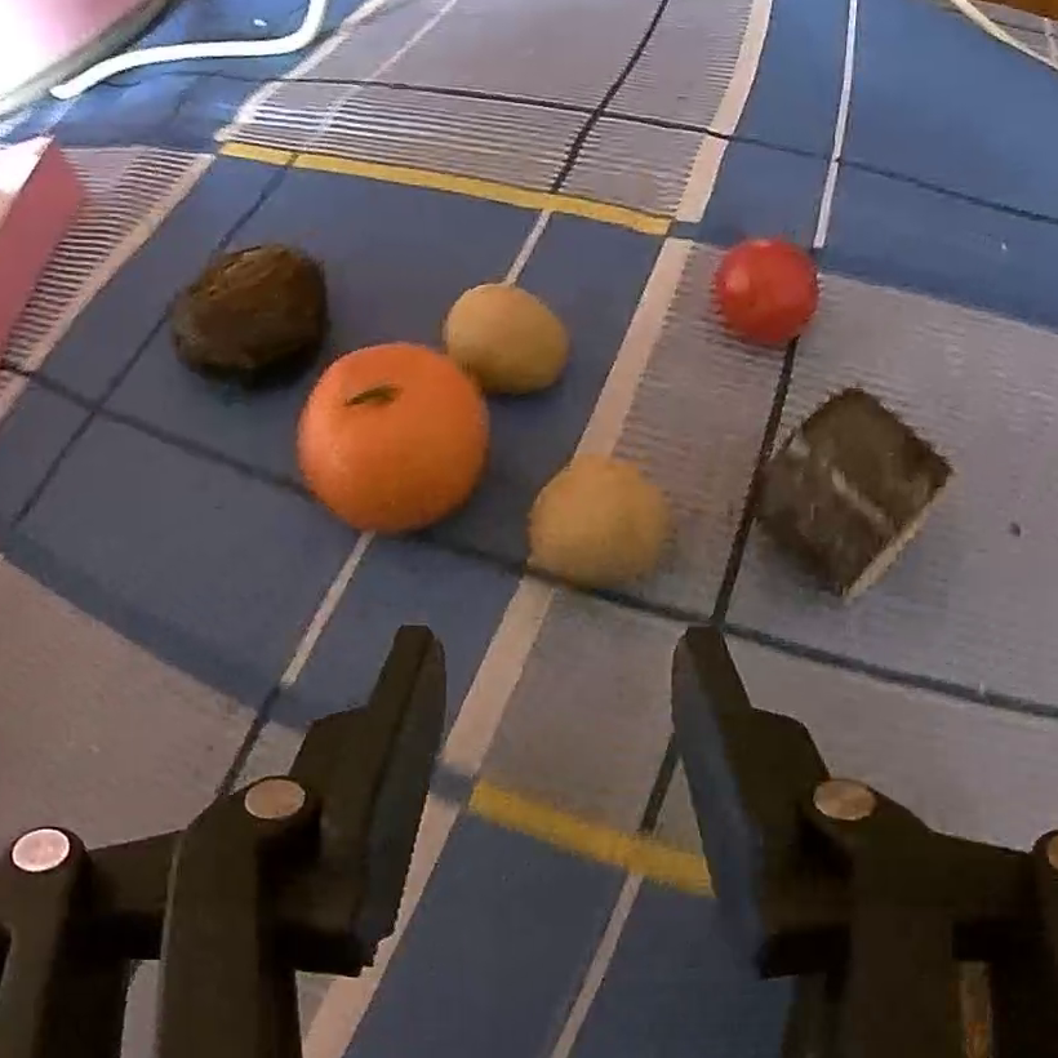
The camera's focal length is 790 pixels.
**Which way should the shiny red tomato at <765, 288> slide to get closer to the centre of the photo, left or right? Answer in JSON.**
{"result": "left"}

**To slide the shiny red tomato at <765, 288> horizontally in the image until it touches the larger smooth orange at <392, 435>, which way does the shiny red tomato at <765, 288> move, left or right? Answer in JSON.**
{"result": "left"}

